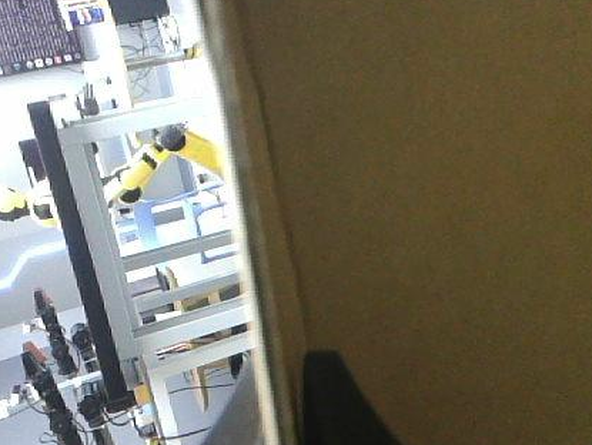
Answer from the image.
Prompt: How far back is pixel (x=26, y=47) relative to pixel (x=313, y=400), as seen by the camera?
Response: around 4.32 m

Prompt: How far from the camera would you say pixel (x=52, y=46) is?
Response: around 4.46 m

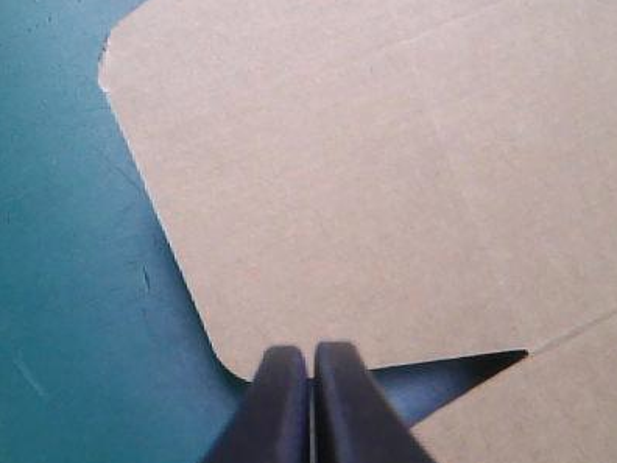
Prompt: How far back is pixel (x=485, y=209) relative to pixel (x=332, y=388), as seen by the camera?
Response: around 0.16 m

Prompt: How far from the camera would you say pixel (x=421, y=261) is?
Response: around 0.26 m

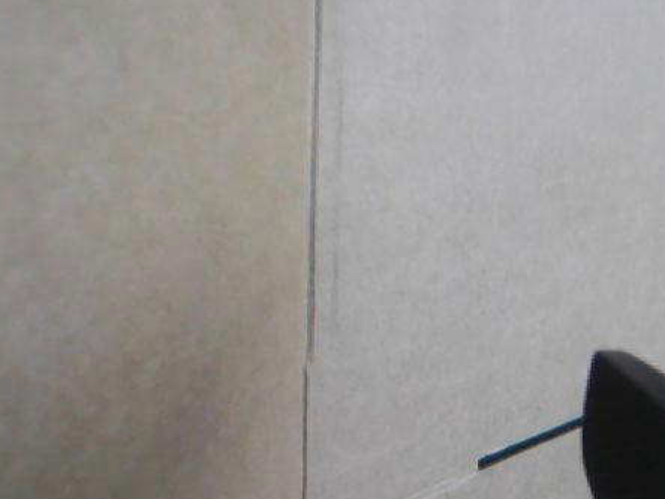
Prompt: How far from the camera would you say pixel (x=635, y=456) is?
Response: around 0.10 m

